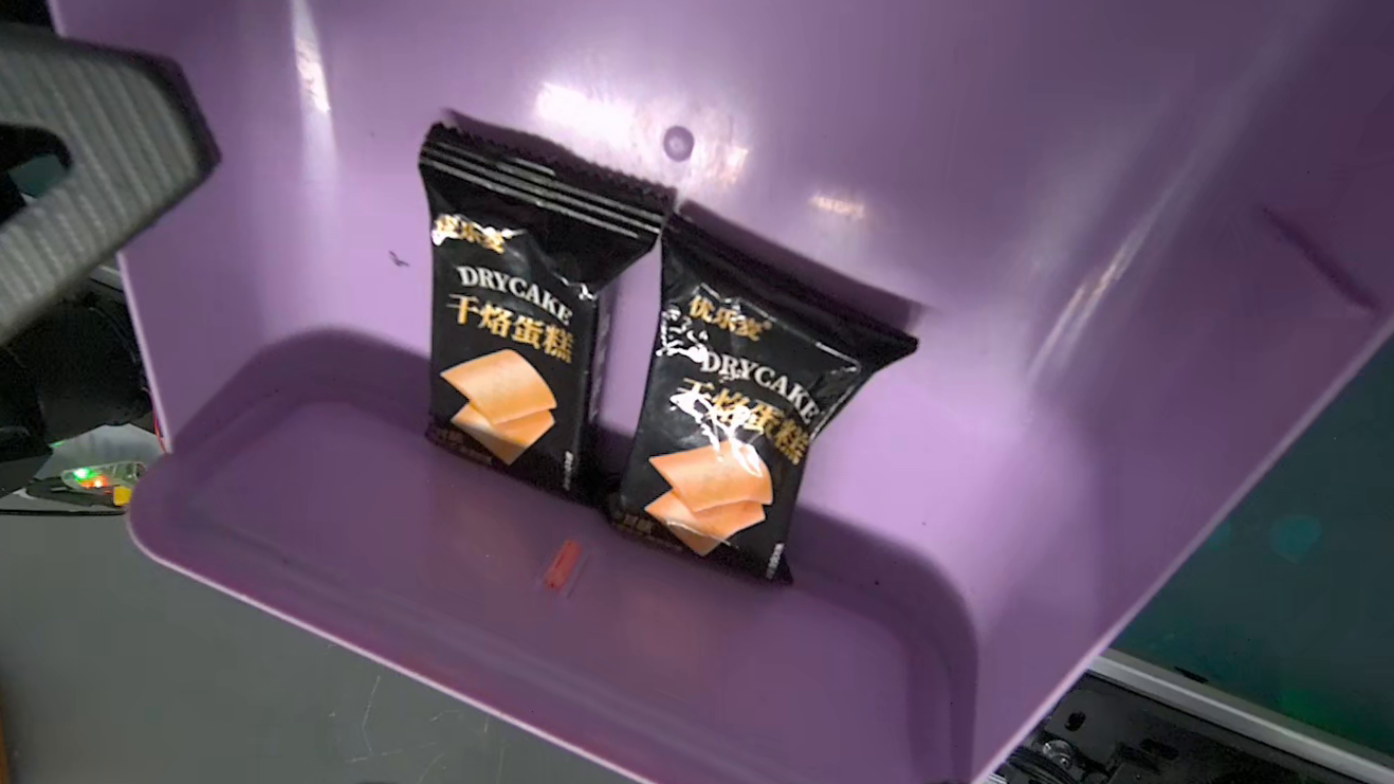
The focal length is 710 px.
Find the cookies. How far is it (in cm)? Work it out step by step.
Pixel: (737, 427)
Edges: (667, 546), (796, 271)
Size in pixels = sqrt((796 - 667)^2 + (546 - 271)^2) = 304 px
True size: about 8.6 cm
Depth = focal length * true size / size in pixels = 710 * 8.6 / 304 = 20.1 cm
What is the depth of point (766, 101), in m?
0.17
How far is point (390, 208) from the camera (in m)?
0.21
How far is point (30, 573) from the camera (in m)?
0.49
